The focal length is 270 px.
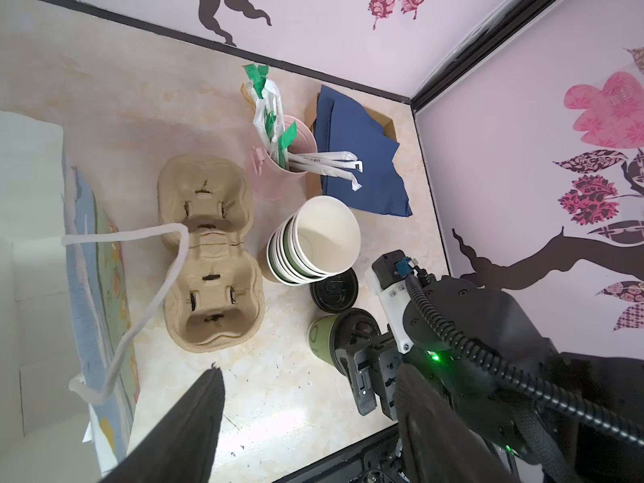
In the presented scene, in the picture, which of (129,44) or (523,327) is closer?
(523,327)

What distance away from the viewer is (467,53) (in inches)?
27.89

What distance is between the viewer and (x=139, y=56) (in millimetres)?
436

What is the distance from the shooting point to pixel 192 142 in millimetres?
452

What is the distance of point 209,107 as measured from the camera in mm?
483

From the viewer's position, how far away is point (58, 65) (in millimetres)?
371

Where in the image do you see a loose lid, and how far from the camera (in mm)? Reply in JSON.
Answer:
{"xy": [334, 290], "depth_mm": 509}

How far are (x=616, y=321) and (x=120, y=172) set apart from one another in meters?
0.885

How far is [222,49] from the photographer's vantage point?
54.0 cm

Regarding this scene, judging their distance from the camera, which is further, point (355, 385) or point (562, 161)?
point (562, 161)

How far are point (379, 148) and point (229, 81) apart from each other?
13.47 inches

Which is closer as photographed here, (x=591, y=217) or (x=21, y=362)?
(x=21, y=362)

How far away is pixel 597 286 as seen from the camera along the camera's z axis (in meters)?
0.552

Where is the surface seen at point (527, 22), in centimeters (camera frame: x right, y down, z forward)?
(44.9, -45.1, 60.6)

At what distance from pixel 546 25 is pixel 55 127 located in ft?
2.794

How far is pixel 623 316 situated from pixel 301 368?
1.917 feet

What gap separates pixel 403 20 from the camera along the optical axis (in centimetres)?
59.9

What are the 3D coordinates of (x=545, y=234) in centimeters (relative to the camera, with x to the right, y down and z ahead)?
(48.0, -1.5, 61.4)
